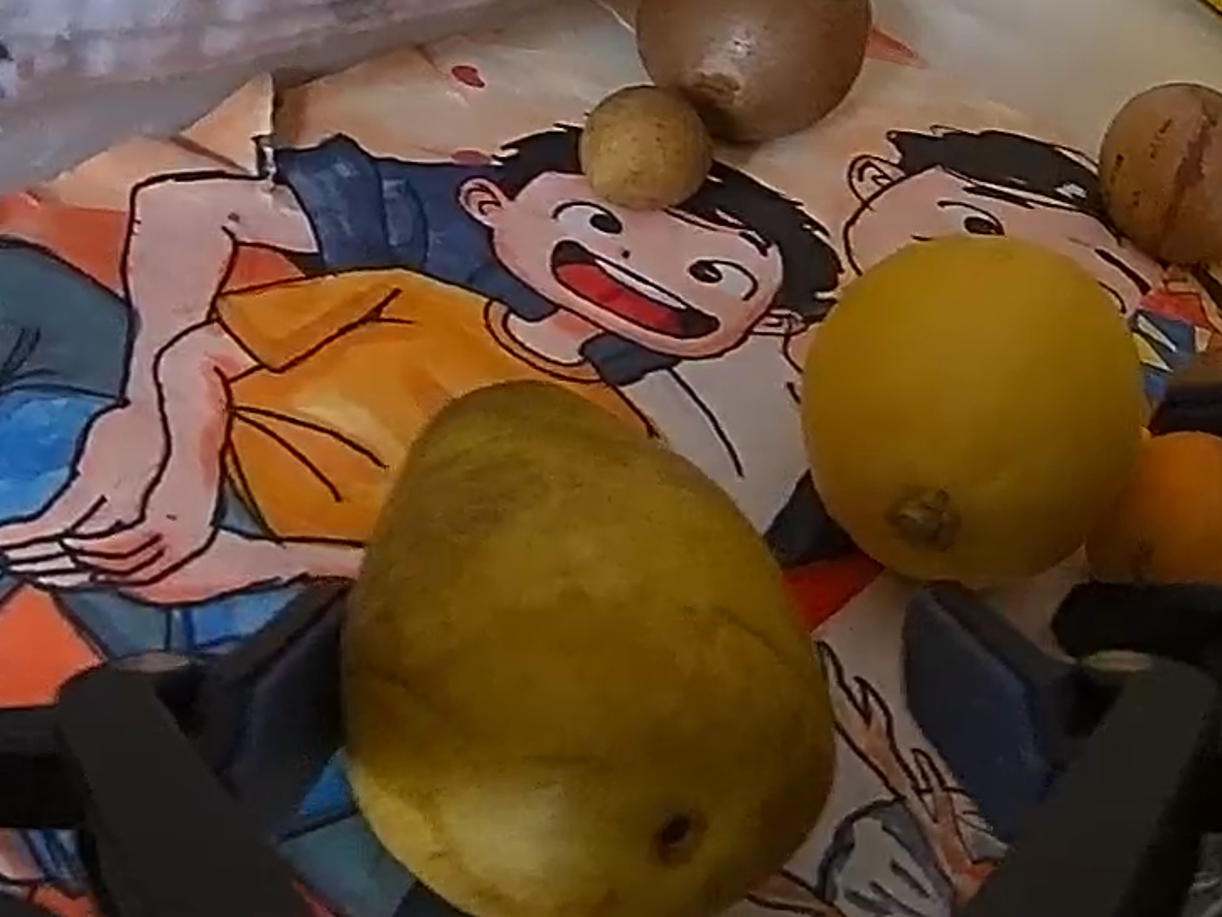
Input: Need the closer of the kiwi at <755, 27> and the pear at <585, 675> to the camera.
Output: the pear
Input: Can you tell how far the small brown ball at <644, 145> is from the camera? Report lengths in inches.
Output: 10.1 inches
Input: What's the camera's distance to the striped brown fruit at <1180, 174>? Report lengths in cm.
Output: 29.1 centimetres
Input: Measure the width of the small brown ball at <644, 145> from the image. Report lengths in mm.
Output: 29 millimetres
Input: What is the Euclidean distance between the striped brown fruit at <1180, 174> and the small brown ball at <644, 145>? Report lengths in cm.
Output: 13.9 centimetres
